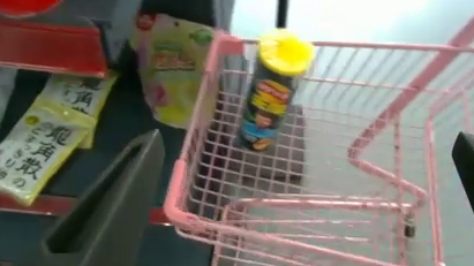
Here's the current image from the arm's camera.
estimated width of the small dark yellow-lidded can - 2 inches
